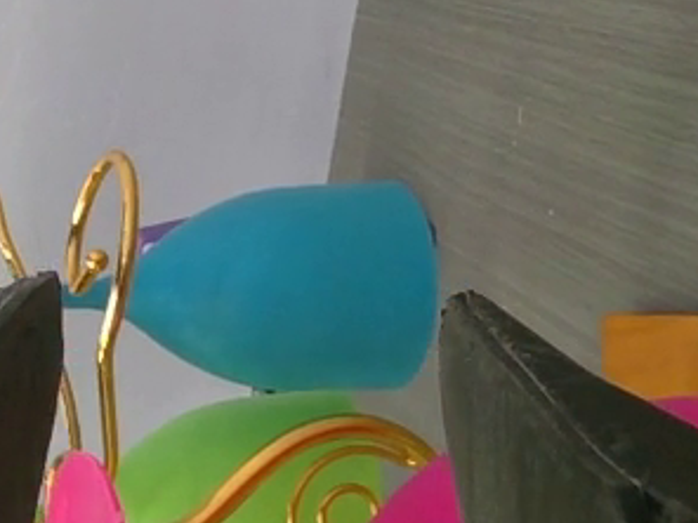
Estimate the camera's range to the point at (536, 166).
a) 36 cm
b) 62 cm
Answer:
b
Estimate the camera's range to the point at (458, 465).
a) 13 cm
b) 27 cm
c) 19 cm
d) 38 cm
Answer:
a
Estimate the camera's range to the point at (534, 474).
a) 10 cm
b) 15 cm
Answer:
a
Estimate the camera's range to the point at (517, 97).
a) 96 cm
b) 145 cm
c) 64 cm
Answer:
c
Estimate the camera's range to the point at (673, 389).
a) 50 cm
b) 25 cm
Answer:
a
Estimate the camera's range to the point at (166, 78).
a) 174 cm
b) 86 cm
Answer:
b
